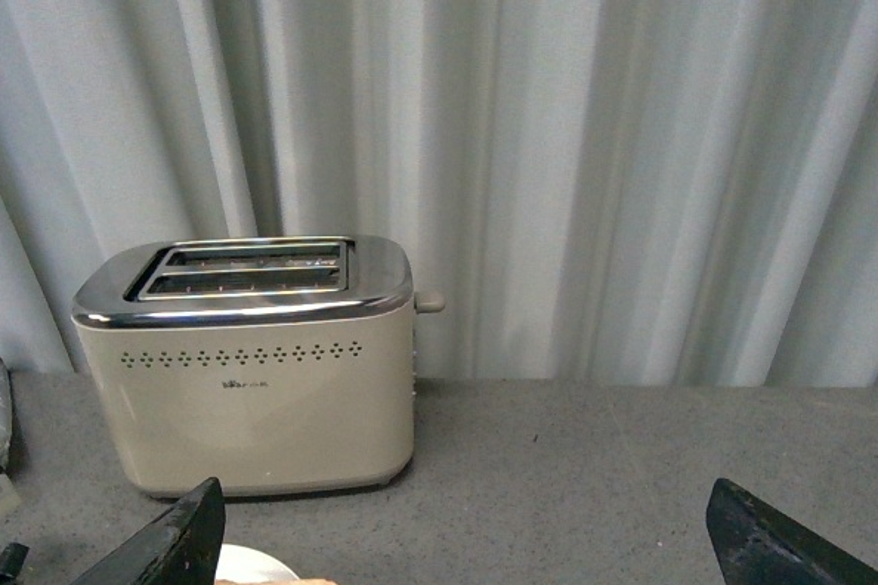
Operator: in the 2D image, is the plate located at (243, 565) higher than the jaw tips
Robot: No.
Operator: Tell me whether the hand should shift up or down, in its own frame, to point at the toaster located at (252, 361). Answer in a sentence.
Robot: In the gripper frame, the vertical direction toward the toaster located at (252, 361) is down.
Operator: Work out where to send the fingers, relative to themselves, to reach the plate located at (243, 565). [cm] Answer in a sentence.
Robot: Move the gripper 12.8cm to the left, 27.4cm down and 22.1cm forward.
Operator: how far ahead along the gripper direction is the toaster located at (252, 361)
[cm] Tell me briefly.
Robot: 28.9cm along the approach axis.
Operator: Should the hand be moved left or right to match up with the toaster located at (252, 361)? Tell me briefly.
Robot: Left, as far as I can tell.
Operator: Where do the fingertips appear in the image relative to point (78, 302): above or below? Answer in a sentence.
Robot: In the image, the fingertips are below point (78, 302).
